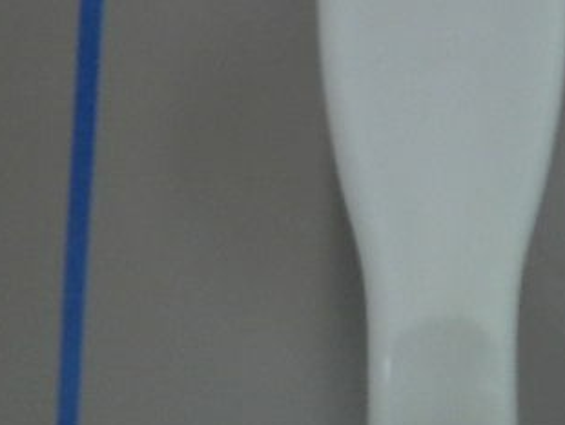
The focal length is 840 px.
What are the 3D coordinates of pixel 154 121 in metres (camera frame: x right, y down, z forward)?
(-0.052, -0.038, 0.349)

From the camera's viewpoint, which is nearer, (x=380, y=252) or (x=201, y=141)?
(x=380, y=252)

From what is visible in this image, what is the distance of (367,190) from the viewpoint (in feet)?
0.452

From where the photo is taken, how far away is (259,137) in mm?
340

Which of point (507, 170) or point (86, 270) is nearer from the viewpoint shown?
point (507, 170)

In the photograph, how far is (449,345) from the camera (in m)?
0.140

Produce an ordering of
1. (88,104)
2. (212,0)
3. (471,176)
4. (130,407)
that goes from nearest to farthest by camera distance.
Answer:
(471,176) < (212,0) < (88,104) < (130,407)

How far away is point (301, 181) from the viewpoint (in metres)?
0.340

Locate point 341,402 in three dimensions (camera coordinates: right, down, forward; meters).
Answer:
(0.025, 0.078, 0.356)

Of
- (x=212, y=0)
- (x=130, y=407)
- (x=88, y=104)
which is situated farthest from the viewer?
(x=130, y=407)

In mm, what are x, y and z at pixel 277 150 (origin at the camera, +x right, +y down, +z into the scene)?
(-2, -25, 339)

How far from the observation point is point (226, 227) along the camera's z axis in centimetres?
35.2

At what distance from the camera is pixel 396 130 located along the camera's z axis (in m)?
0.134

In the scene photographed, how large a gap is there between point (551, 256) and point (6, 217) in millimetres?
229

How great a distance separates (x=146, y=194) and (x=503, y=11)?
247 mm

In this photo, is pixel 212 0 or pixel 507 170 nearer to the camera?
pixel 507 170

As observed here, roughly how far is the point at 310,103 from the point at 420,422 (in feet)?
0.674

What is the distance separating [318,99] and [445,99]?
20.0cm

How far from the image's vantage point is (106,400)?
0.384m

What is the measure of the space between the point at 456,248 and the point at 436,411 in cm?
2.7

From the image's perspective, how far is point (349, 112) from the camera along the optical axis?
13.6cm

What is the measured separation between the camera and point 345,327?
13.72 inches

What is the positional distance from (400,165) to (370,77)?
1.5 centimetres
